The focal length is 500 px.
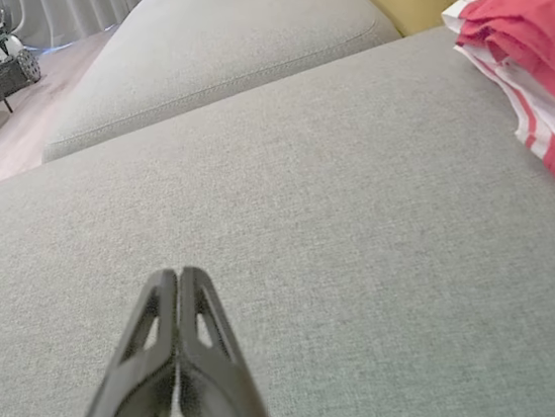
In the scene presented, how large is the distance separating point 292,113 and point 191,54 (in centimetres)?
41.8

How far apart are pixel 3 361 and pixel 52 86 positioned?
9.214 ft

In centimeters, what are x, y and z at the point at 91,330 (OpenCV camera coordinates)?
(-10.4, 6.9, 26.4)

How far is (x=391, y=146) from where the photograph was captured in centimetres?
32.9

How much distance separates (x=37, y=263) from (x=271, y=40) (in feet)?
1.656

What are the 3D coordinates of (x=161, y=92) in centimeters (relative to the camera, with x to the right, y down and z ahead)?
(-16.9, -16.9, 72.0)

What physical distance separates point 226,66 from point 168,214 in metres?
0.428

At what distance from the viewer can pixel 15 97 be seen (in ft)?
9.232

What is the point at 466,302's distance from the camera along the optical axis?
0.228 meters

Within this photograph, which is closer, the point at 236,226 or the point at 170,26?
the point at 236,226

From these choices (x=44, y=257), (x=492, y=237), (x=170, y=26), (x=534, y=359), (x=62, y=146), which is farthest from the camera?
(x=170, y=26)

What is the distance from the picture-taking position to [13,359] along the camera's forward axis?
0.261 metres

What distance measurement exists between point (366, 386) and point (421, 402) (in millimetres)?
21

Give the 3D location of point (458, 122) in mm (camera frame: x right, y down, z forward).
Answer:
(106, -50, 331)

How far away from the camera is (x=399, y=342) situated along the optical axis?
0.220 meters

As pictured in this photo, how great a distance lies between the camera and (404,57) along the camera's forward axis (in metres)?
0.450

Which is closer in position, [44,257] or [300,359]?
[300,359]

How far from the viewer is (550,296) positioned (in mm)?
223

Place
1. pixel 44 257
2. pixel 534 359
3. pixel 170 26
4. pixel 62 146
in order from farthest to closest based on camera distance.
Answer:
pixel 170 26, pixel 62 146, pixel 44 257, pixel 534 359

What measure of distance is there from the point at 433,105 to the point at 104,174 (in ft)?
0.861

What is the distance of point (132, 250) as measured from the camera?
0.311 meters

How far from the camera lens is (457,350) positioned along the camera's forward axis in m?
0.213

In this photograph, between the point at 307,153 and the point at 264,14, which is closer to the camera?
the point at 307,153
